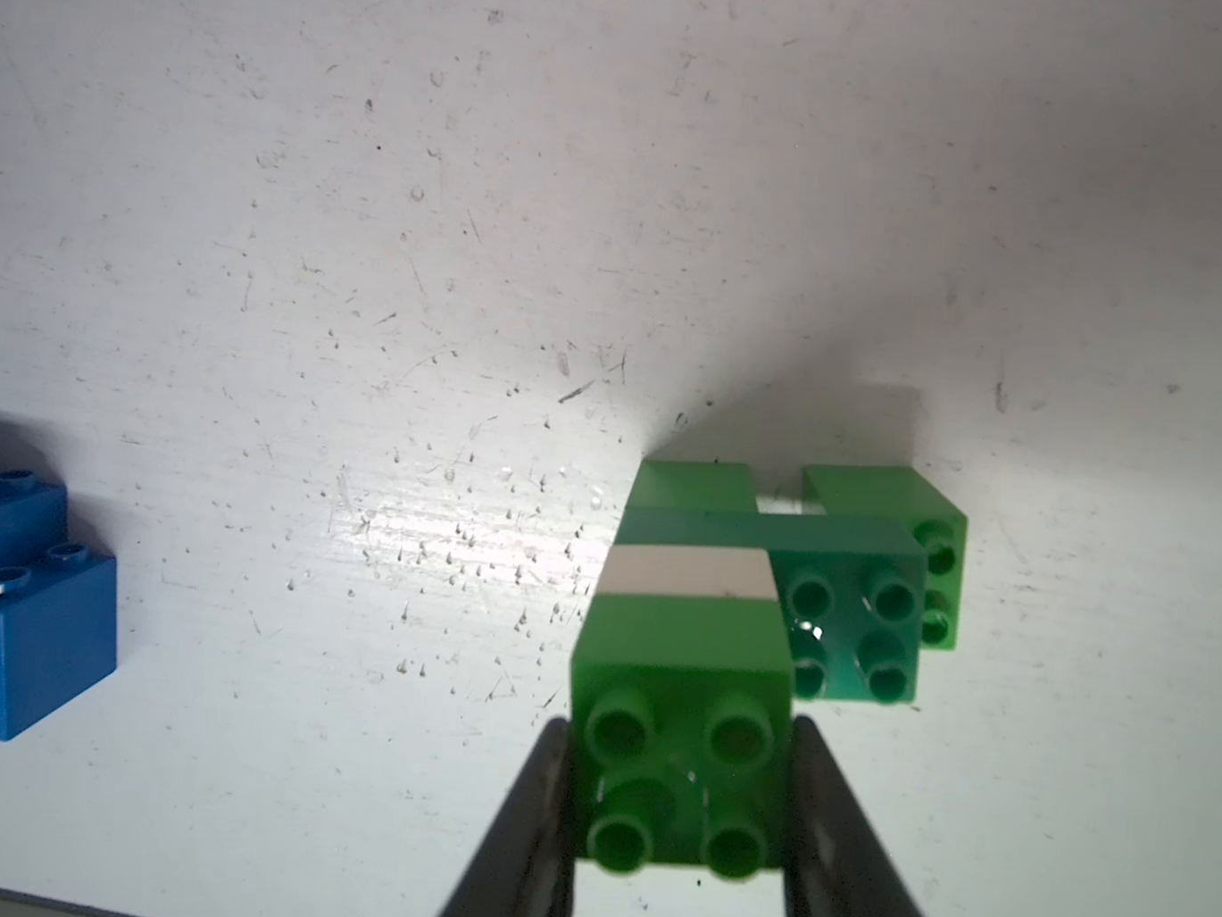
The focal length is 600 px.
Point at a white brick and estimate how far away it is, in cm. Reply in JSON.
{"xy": [691, 571], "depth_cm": 11.0}
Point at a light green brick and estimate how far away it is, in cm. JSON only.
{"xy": [686, 655], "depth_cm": 8.6}
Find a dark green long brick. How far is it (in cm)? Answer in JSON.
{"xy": [847, 620], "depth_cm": 12.3}
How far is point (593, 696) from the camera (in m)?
0.084
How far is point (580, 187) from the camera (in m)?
0.163
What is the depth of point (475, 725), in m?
0.195
